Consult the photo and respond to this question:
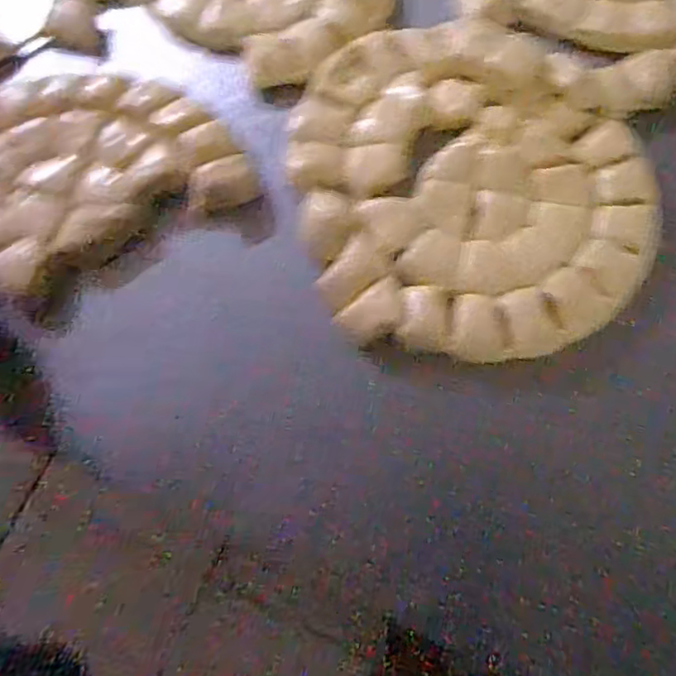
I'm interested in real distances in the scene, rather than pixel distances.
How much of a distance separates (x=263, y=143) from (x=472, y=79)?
18.1 centimetres

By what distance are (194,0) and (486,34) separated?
0.881 ft

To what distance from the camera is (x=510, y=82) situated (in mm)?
467

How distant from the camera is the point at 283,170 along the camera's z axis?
0.498 m

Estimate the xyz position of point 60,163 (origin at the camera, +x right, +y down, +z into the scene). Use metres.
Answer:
(-0.216, -0.142, 0.520)

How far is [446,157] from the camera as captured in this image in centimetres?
46.6

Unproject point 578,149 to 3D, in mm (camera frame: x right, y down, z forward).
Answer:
(191, -150, 451)

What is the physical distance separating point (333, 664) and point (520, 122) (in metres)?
0.404

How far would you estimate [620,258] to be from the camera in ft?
1.425

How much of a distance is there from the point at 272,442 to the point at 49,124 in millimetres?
324

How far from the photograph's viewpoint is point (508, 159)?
45.9 cm

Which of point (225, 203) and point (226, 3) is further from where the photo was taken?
point (226, 3)

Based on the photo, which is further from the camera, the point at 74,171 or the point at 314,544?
the point at 74,171

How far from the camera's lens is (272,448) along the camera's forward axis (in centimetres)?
44.9

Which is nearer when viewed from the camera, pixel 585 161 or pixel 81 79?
pixel 585 161

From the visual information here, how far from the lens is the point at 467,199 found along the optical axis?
46.2cm

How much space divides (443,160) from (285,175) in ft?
0.420

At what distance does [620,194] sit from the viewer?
1.451 feet

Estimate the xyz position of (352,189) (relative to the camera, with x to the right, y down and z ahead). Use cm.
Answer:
(1.3, -11.9, 48.5)

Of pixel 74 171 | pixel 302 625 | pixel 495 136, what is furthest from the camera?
pixel 74 171

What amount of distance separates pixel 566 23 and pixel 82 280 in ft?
1.505

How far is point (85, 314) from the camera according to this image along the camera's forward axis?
1.605 ft

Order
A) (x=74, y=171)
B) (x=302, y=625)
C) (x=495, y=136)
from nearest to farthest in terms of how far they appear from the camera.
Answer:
(x=302, y=625) → (x=495, y=136) → (x=74, y=171)
